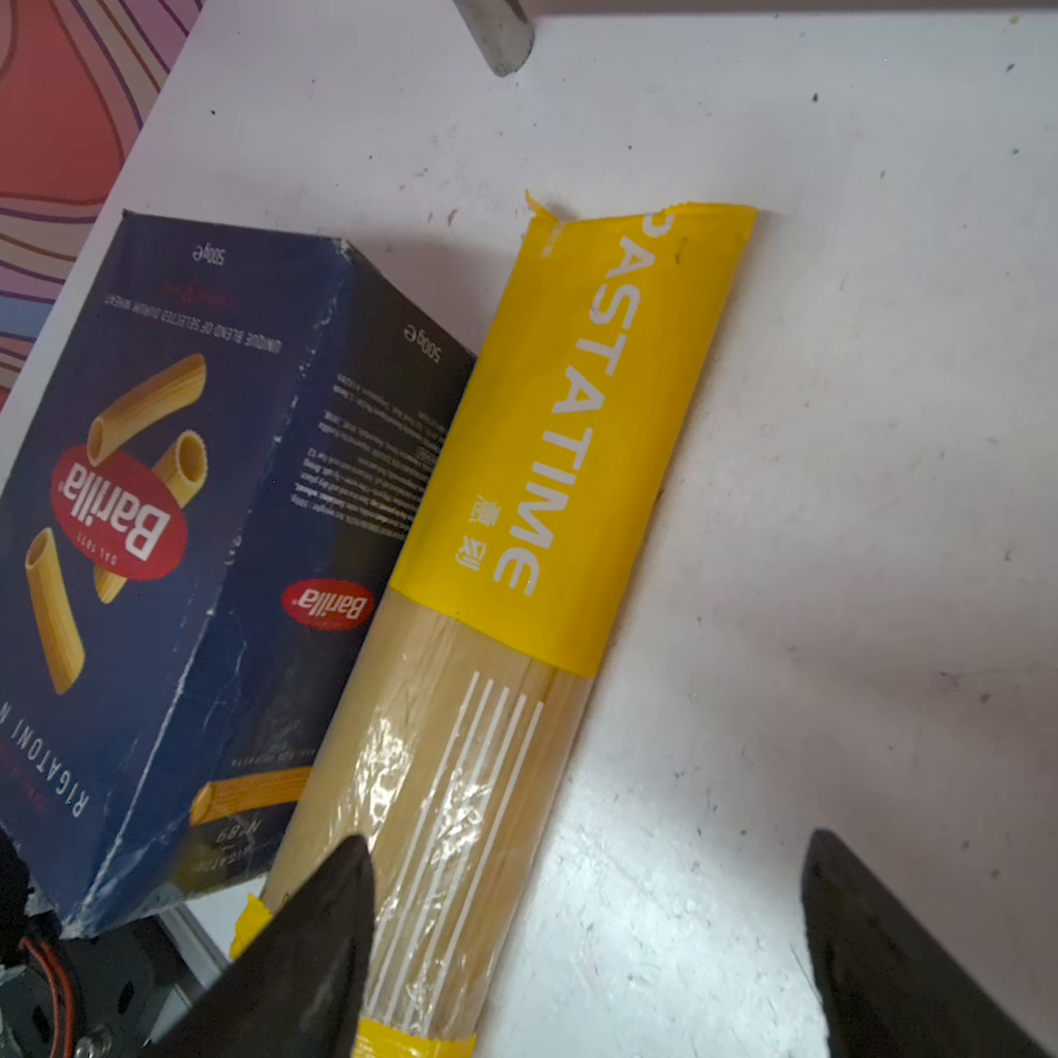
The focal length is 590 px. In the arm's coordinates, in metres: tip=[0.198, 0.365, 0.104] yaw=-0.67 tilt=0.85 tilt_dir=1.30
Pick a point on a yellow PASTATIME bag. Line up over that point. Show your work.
Yellow PASTATIME bag: at (543, 487)
Spot straight below the gripper: (696, 795)
Error right in the picture ≈ -0.038 m
Error up in the picture ≈ 0.086 m
Picture right, in the arm's axes = (cos(yaw), sin(yaw)) = (cos(-0.67), sin(-0.67)) = (0.784, -0.621)
Picture up, in the arm's axes = (-sin(yaw), cos(yaw)) = (0.621, 0.784)
Move = error right · picture right + error up · picture up = -0.038 · (0.784, -0.621) + 0.086 · (0.621, 0.784) = (0.024, 0.091) m
Target = tip + move = (0.198, 0.365) + (0.024, 0.091) = (0.222, 0.456) m
Length of the move = √(0.024² + 0.091²) = 0.094 m
Lined up before the move (within 0.02 m)? 0.094 ≥ 0.02, so no
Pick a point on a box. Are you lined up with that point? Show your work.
Box: at (237, 431)
Spot straight below the gripper: (696, 795)
Error right in the picture ≈ -0.115 m
Error up in the picture ≈ 0.099 m
Picture right, in the arm's axes = (cos(yaw), sin(yaw)) = (cos(-0.67), sin(-0.67)) = (0.784, -0.621)
Picture up, in the arm's axes = (-sin(yaw), cos(yaw)) = (0.621, 0.784)
Move = error right · picture right + error up · picture up = -0.115 · (0.784, -0.621) + 0.099 · (0.621, 0.784) = (-0.029, 0.149) m
Target = tip + move = (0.198, 0.365) + (-0.029, 0.149) = (0.169, 0.514) m
Length of the move = √((-0.029)² + 0.149²) = 0.152 m
Lined up (within 0.02 m)? 0.152 ≥ 0.02, so no
